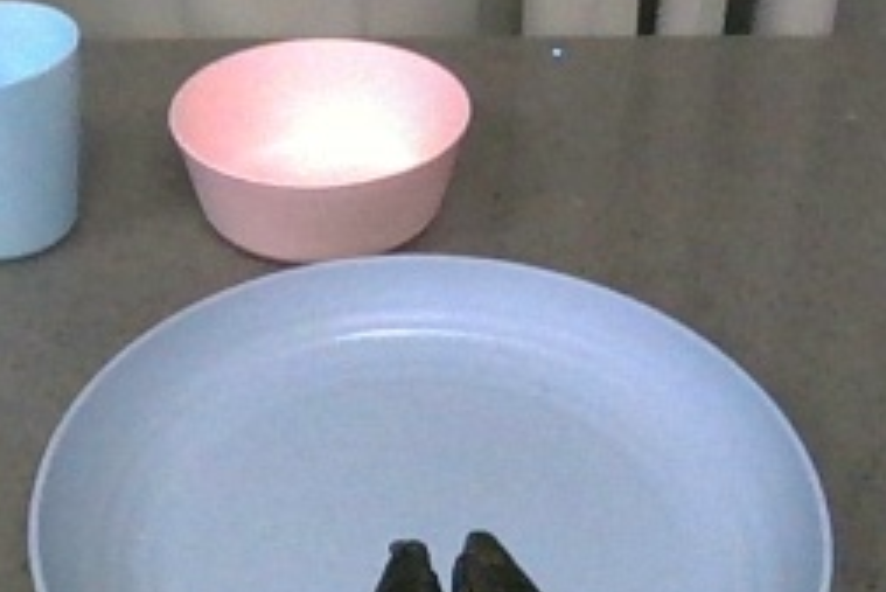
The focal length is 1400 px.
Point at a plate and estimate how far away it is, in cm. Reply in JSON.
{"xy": [334, 411], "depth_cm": 46.1}
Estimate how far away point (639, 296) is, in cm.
52.7
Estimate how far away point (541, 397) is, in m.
0.463
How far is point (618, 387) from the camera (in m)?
0.458
